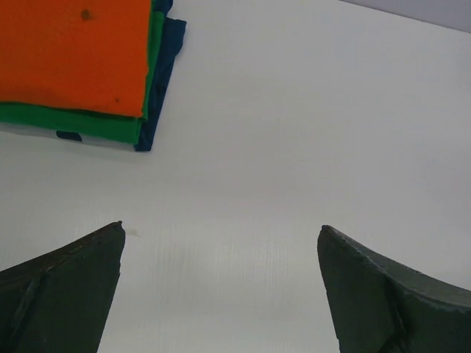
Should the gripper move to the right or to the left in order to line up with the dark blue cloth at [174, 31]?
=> Left
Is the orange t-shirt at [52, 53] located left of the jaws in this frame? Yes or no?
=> Yes
